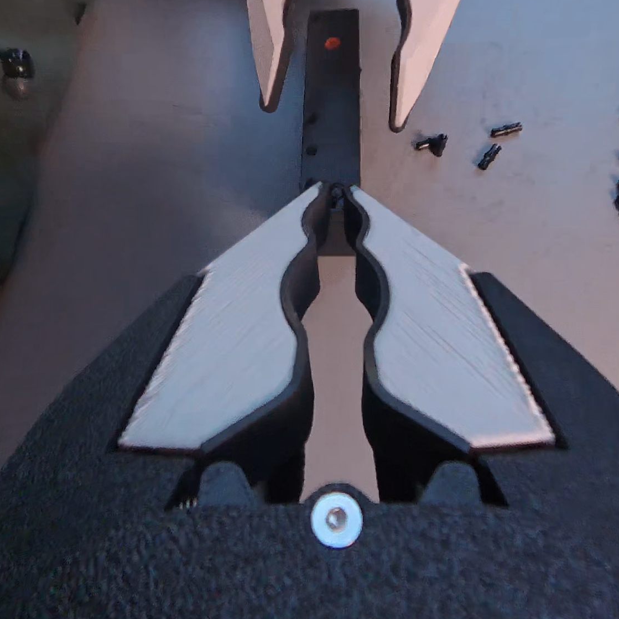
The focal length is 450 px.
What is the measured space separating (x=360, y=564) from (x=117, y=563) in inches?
1.03

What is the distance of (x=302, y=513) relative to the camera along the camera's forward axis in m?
0.058

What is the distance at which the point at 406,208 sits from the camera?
22.4cm

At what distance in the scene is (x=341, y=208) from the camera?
0.400 feet

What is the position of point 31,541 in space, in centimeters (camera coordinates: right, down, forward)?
(-3.2, 2.6, 6.2)

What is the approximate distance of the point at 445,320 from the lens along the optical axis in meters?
0.084

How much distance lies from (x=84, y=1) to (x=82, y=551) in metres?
0.333

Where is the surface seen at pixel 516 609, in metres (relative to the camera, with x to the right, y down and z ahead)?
(0.021, 0.029, 0.049)

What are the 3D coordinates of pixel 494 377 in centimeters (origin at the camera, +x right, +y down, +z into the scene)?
(3.1, 1.0, 7.5)

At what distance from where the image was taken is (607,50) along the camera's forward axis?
8.91 inches

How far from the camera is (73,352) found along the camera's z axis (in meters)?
0.230

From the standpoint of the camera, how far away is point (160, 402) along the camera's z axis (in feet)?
0.245

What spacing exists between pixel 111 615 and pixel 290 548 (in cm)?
1.8

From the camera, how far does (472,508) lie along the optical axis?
0.060 meters

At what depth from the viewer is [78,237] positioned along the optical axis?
0.794 feet
